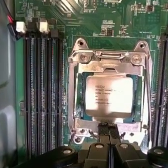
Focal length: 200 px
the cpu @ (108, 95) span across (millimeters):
43
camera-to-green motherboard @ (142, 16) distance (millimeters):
175
